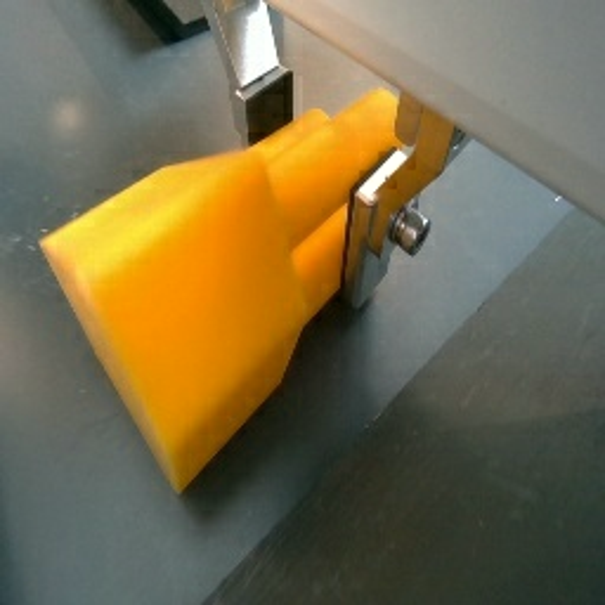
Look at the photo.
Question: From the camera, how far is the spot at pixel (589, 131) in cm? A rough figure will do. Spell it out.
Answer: Five centimetres

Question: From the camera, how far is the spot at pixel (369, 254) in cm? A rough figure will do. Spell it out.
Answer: Twelve centimetres

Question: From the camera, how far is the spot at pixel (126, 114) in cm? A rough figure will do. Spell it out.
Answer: Nineteen centimetres

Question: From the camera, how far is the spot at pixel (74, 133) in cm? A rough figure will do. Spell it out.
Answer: Eighteen centimetres

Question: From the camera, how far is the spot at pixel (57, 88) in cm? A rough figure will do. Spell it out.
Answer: Twenty centimetres

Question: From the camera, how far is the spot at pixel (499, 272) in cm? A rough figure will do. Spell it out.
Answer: Sixteen centimetres

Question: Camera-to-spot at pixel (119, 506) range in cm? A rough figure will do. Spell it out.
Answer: Eleven centimetres

